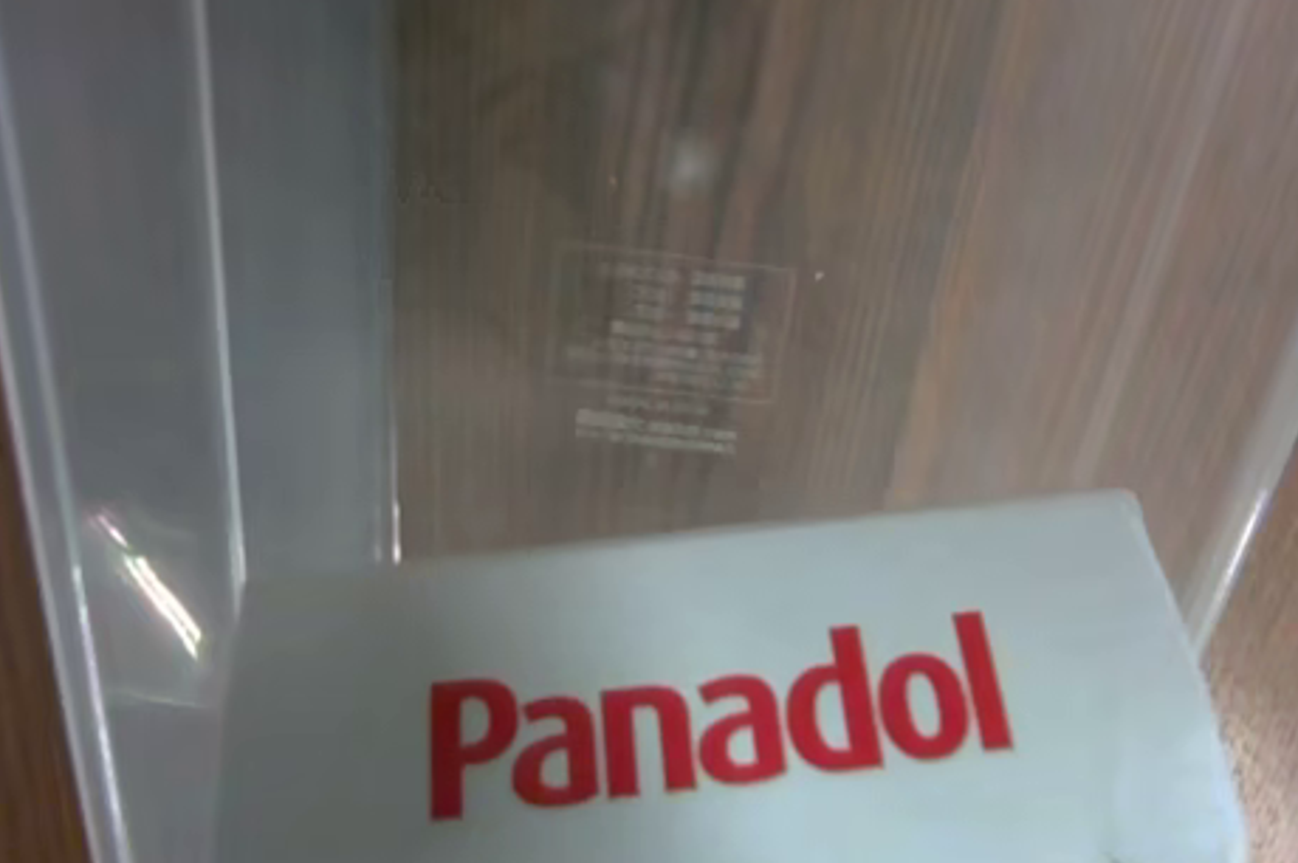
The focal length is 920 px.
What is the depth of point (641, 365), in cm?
19.7
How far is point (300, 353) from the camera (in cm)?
19.5
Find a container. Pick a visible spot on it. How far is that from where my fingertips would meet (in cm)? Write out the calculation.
Where the fingertips would meet: at (707, 781), depth ≈ 9.5 cm
Container: at (517, 246), depth ≈ 18.7 cm
Forward = object depth - fingertip depth = 18.7 - 9.5 = 9.2 cm
Right of the fingertips ≈ -4.0 cm
Down from the fingertips ≈ -7.6 cm
Total distance = √(forward² + right² + down²) = √(9.2² + (-4.0)² + (-7.6)²) = 12.6 cm
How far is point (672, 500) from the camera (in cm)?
21.1
